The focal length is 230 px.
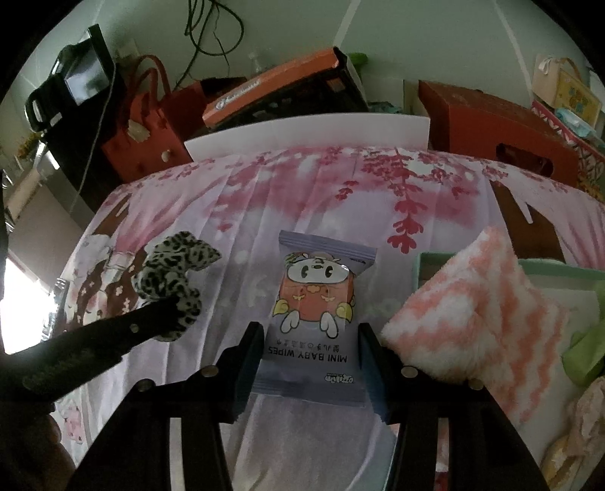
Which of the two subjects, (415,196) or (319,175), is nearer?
(415,196)

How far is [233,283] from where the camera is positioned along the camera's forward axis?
179 mm

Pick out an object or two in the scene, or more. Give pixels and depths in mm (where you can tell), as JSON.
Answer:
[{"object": "sheet", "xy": [303, 196], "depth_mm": 222}, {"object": "bin", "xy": [560, 270]}]

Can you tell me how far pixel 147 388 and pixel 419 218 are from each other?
0.213m

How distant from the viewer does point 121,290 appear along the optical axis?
201 mm

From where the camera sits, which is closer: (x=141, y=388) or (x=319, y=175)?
(x=141, y=388)

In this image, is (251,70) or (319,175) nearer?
(319,175)

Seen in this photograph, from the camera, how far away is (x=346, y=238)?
0.601 feet

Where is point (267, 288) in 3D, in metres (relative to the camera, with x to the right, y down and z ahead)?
(-0.029, 0.016, 0.171)

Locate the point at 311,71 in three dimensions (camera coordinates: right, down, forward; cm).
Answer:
(0.7, -24.4, 21.5)

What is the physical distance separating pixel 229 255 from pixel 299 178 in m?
0.115

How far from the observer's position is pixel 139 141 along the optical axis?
35.6cm

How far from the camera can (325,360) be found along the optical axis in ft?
0.340

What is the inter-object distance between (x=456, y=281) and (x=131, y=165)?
644 mm

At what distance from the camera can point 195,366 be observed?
0.142 meters

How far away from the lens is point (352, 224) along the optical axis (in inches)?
7.47

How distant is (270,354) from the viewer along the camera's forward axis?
11.0 centimetres

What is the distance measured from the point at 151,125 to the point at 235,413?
1.702ft
